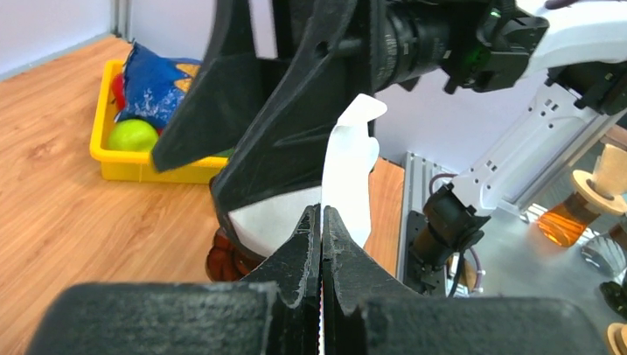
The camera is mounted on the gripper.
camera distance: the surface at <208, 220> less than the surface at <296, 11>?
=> No
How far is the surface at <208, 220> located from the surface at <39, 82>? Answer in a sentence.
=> The 3D distance between the surface at <208, 220> and the surface at <39, 82> comes to 39.1 centimeters.
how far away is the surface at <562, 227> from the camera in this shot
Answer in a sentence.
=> The distance between the camera and the surface at <562, 227> comes out to 82.6 centimeters.
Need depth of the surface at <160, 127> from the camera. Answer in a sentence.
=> The surface at <160, 127> lies at roughly 56.2 centimeters from the camera.
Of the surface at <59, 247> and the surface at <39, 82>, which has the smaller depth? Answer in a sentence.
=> Comparing the surface at <59, 247> with the surface at <39, 82>, the nearer to the camera is the surface at <59, 247>.
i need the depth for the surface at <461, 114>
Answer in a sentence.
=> Relative to the camera, the surface at <461, 114> sits at a depth of 81.0 centimeters.
